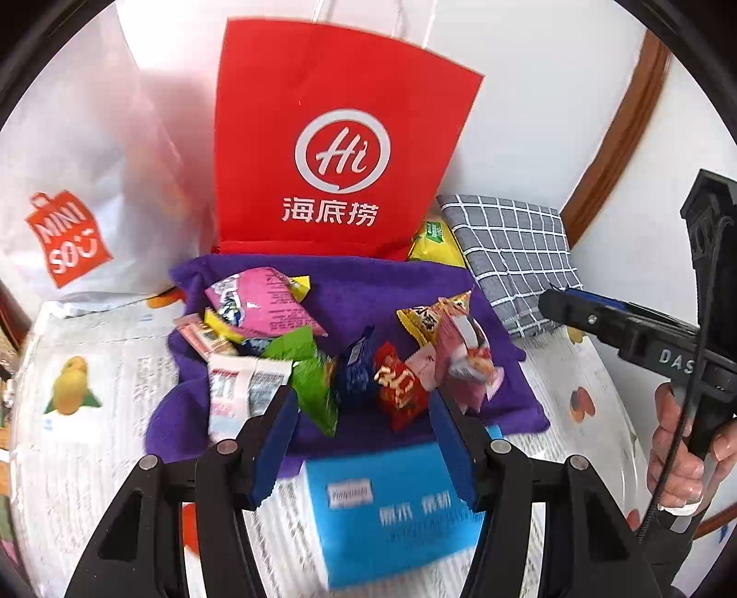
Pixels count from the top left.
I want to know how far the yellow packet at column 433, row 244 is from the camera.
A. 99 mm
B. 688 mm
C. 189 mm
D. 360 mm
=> D
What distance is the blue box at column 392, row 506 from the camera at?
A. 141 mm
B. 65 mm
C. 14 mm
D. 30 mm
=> A
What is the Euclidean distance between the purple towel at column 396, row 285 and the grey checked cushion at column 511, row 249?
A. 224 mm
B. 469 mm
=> A
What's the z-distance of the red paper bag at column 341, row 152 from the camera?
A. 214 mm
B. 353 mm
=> A
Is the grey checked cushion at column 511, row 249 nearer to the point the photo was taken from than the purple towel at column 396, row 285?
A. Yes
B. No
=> B
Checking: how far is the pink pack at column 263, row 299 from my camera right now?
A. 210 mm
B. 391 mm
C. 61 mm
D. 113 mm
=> A
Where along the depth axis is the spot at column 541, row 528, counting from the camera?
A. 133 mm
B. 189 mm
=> B
